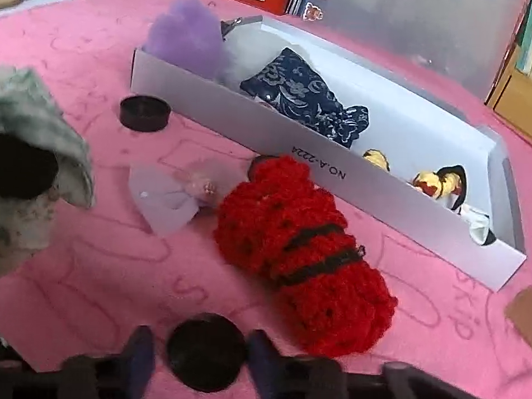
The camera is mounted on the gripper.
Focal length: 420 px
Q1. Find the true width of the black cap at (206, 353). Report lengths in m. Leave out the unit.
A1. 0.029

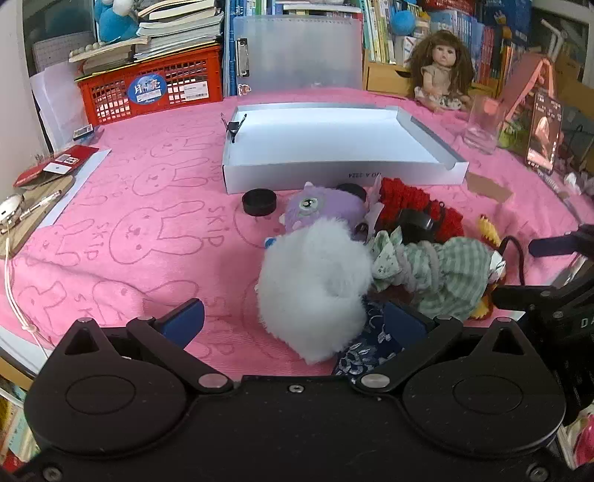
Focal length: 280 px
Q2. Find the true width of the white fluffy toy at (315, 289). Report lengths in m. Leave out the unit.
A2. 0.083

